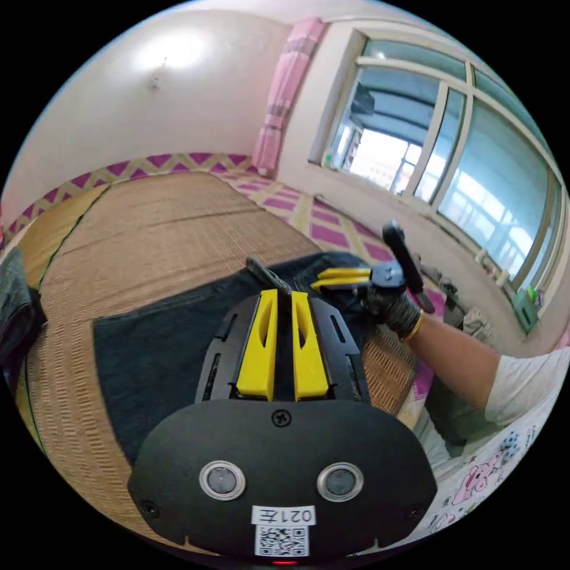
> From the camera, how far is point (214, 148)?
~127cm
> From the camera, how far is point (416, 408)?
~25cm
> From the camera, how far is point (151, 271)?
~33cm
